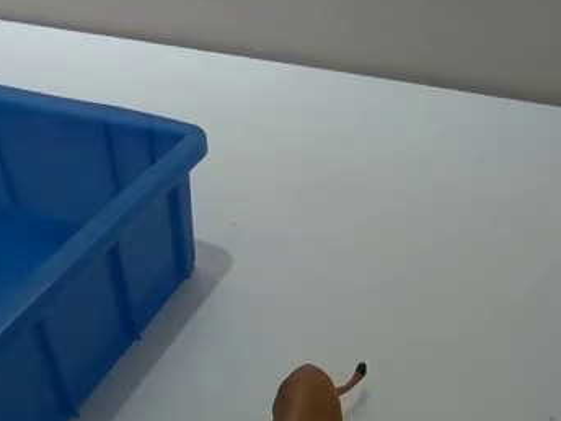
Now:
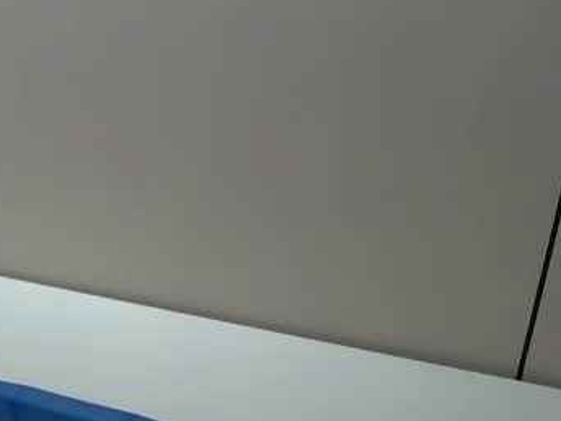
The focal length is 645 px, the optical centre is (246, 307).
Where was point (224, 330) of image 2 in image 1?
[243, 62]
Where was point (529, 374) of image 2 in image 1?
out of view
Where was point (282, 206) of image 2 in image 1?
out of view
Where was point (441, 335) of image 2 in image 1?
[500, 55]
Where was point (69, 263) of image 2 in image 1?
out of view
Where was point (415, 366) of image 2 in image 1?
[466, 93]
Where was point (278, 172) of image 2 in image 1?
out of view
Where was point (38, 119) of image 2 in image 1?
out of view
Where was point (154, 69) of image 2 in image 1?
out of view
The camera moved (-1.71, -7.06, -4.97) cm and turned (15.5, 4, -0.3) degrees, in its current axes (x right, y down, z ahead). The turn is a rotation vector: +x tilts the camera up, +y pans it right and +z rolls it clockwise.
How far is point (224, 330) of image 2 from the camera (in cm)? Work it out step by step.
Same point in image 1: (243, 62)
Lens distortion: small
Corrected for the turn = (243, 62) rotated by (-15.5, -4, 0.3) degrees = (200, 247)
Disparity in y = 247 - 330 = -83 px
Pixels from centre = 247 - 307 = -60 px
Depth = (focal length × move down - pixels from centre × move ahead) / disparity = (645 × (-7.06) - (-60) × (-4.97)) / (-83) = (-4553.7 - 298.2) / (-83) = -4851.9 / (-83) = 58.5 cm
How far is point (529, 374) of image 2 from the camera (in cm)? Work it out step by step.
Same point in image 1: out of view, so can't triangulate
Estimated depth ≈ 51.8 cm
